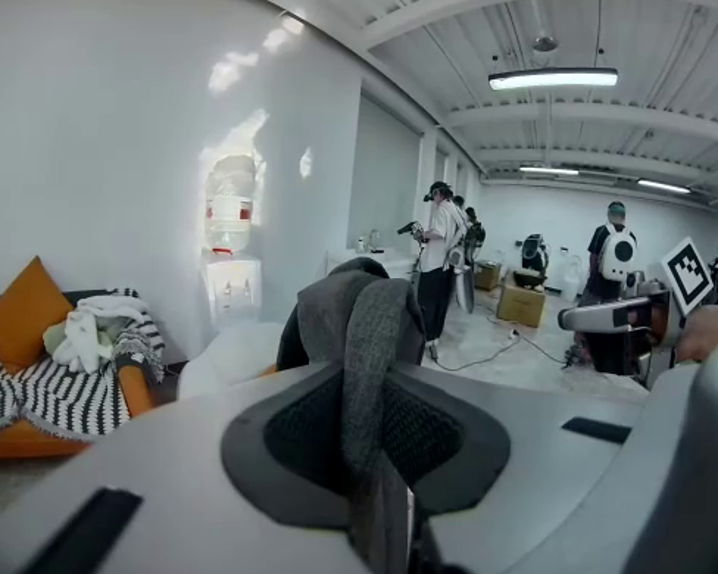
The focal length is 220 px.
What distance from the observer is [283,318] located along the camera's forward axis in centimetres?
179.9

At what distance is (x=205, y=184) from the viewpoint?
3.555ft

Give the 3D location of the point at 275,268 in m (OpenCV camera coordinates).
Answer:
(-0.634, -0.131, 1.629)

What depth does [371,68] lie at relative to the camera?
1.657m

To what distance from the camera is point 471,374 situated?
67.32 inches

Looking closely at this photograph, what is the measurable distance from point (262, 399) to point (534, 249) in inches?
188.26

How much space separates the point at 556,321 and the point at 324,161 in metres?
3.861

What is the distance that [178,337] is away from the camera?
1.217 metres

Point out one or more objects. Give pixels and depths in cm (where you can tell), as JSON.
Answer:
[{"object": "white water dispenser", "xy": [230, 274]}, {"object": "grey woven strap", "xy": [374, 378], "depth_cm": 10.2}]

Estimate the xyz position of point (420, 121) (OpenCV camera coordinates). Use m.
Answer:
(0.894, -2.324, 2.572)

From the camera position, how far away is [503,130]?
2813 mm

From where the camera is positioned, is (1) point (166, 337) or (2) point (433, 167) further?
(2) point (433, 167)

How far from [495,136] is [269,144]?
4057mm

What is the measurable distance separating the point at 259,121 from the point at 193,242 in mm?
921

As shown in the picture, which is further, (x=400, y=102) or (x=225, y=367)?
(x=400, y=102)

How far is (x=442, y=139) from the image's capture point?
10.204 ft

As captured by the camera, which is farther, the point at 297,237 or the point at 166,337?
the point at 297,237

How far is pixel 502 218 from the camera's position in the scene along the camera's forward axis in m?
4.822
